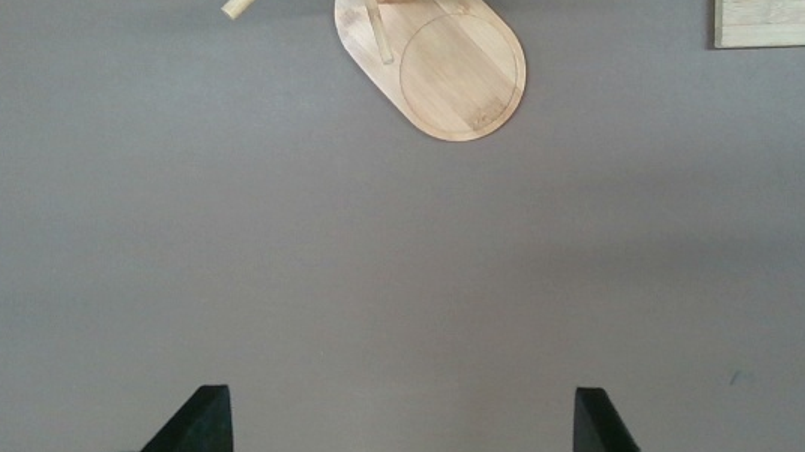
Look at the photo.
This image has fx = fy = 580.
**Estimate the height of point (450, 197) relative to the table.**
About 0.0cm.

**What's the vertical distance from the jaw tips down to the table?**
About 46.6cm.

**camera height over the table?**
About 62.0cm.

